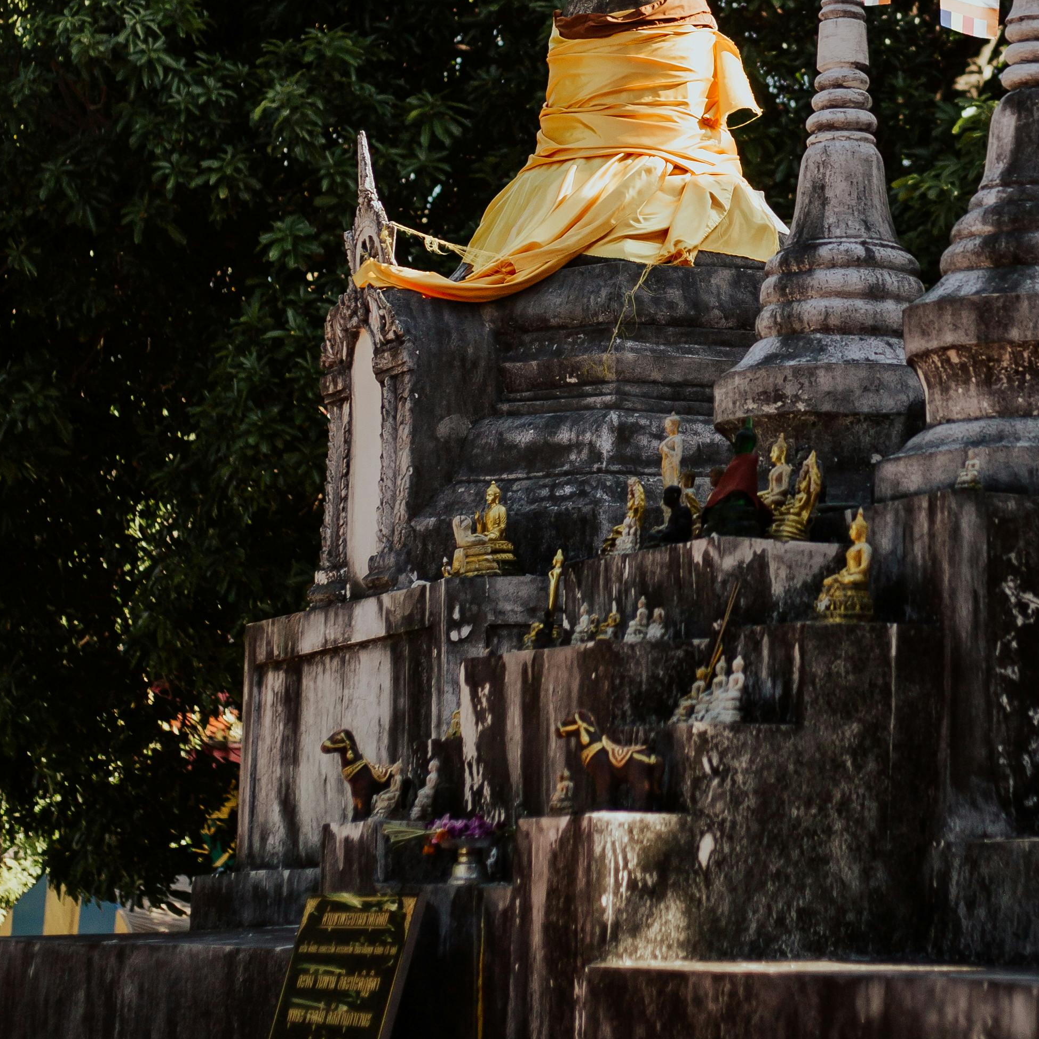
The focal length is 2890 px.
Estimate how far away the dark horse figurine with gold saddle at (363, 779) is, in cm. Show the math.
Edges: (327, 737), (389, 786)
Real span ≈ 30.3 cm
Span in the image = sqrt((389 - 327)^2 + (786 - 737)^2) = 79 px
Depth = focal length * real span / span in the image = 2890 * 30.3 / 79 = 1108.4 cm
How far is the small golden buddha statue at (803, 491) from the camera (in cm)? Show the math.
Edges: (813, 450), (780, 541)
Real span ≈ 32.7 cm
Span in the image = sqrt((813 - 780)^2 + (541 - 450)^2) = 97 px
Depth = focal length * real span / span in the image = 2890 * 32.7 / 97 = 974.3 cm
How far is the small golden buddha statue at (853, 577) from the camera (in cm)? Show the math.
Edges: (856, 511), (860, 619)
Real span ≈ 33.8 cm
Span in the image = sqrt((860 - 856)^2 + (619 - 511)^2) = 108 px
Depth = focal length * real span / span in the image = 2890 * 33.8 / 108 = 904.5 cm
